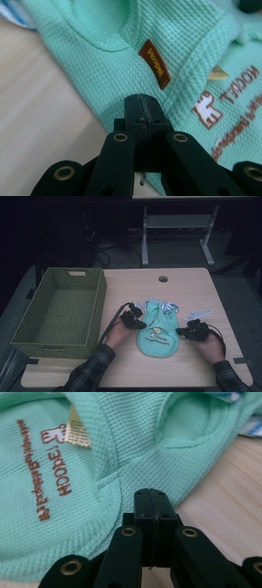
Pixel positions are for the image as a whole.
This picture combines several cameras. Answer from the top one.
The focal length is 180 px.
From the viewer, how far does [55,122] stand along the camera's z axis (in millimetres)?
104

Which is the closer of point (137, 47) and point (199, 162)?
point (199, 162)

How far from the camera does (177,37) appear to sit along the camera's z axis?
0.122 meters

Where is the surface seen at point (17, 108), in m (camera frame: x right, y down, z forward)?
(-0.068, 0.006, 0.102)

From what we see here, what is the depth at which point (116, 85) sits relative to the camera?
9.8cm

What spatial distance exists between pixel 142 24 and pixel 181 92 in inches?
2.13

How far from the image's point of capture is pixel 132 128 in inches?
2.90

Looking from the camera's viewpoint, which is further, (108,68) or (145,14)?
(145,14)

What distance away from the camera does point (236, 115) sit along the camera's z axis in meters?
0.125

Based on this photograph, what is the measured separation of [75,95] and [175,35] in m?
0.079

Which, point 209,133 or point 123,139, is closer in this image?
point 123,139

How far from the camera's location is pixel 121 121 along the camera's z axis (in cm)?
8.3

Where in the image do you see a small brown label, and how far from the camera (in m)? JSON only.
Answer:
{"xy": [155, 64], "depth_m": 0.121}

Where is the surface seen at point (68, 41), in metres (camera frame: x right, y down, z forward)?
(-0.043, -0.039, 0.120)

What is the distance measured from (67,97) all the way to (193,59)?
83 millimetres

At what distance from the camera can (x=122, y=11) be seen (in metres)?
0.136

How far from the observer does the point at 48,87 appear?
109 mm
